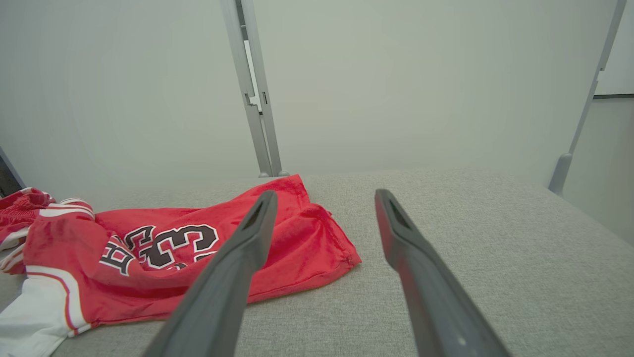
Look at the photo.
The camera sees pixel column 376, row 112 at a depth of 73.4cm.
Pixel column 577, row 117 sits 70.4cm from the camera.
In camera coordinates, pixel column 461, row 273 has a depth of 24.8cm.
